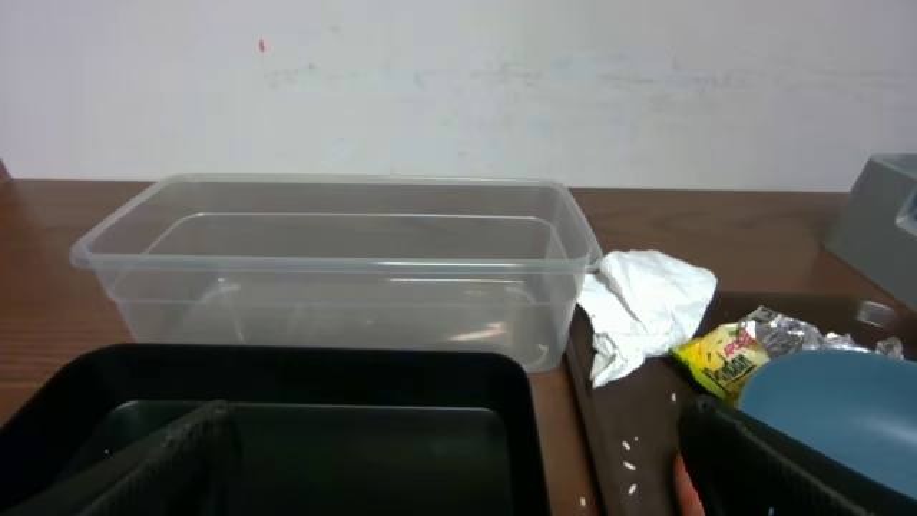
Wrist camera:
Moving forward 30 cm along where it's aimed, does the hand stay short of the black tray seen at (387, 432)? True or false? false
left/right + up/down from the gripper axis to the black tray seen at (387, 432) 1.8 in left, 5.9 in down
